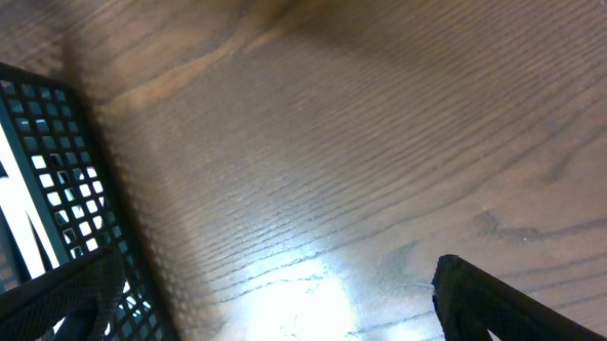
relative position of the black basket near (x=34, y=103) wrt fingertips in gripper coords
Head 6.4 inches left, 0.4 inches up and 5.5 inches forward.
